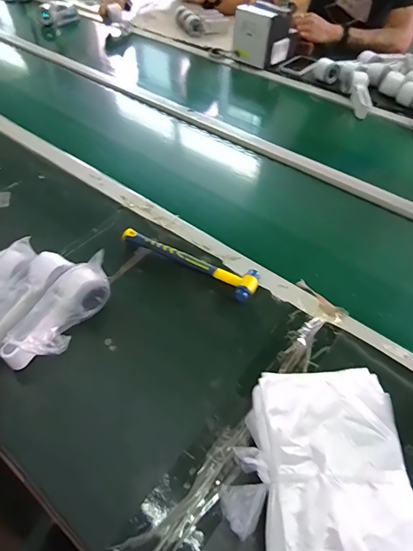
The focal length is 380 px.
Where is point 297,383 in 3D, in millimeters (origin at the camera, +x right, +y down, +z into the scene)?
(103, 122, 438)

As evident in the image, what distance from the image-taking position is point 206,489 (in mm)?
429

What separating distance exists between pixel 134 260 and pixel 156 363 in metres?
0.184

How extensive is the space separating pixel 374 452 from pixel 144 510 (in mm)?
252

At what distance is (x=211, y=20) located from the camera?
1.317 meters

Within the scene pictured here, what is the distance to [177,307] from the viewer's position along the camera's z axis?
1.941 ft

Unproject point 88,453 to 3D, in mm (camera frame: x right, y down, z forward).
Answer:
(-158, 236, 509)

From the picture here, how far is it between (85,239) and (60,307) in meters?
0.192

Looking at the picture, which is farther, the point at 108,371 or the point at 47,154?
the point at 47,154

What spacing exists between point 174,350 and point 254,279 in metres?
0.165

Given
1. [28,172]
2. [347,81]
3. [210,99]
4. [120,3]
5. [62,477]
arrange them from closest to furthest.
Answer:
[62,477], [28,172], [347,81], [120,3], [210,99]

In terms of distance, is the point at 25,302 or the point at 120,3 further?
the point at 120,3

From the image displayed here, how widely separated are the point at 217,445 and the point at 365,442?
16.6cm

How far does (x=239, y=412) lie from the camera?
1.611ft

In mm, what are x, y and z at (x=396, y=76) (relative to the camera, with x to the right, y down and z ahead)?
(510, -535, 1020)

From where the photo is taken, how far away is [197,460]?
0.451 m

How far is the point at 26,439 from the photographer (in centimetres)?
50.0

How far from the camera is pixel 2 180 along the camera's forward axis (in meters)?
0.773

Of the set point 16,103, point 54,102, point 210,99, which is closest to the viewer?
point 16,103

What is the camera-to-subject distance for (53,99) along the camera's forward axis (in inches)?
59.56

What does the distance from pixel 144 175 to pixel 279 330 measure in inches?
20.74

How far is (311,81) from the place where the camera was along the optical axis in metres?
1.139

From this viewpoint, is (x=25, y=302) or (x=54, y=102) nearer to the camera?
(x=25, y=302)
